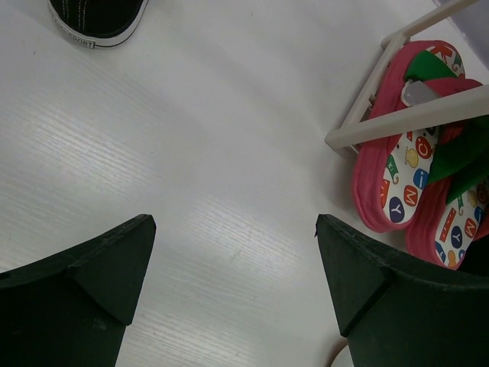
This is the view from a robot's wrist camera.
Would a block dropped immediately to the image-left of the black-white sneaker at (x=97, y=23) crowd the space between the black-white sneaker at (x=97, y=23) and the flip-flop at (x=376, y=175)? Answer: no
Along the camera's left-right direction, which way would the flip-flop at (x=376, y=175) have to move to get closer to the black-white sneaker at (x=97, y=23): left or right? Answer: left
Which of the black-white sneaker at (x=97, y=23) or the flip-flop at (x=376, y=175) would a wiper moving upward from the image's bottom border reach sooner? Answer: the flip-flop
